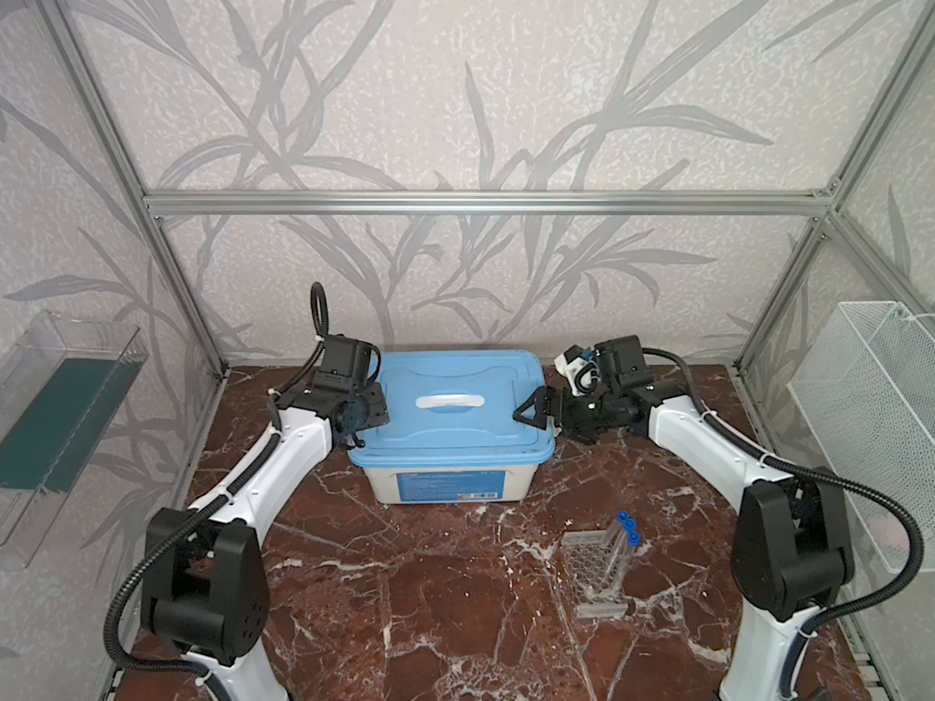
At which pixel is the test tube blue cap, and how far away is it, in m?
(628, 525), 0.804 m
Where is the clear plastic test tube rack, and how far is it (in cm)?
(597, 566), 91.1 cm
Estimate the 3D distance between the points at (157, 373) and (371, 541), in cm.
52.4
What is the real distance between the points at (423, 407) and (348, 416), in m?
0.265
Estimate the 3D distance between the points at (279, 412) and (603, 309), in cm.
79.3
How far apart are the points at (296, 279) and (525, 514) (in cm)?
64.4
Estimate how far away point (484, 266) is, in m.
1.096
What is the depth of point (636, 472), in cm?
106.0
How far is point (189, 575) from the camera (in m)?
0.504
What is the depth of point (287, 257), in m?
1.069
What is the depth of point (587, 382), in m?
0.868
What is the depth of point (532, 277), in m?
1.122
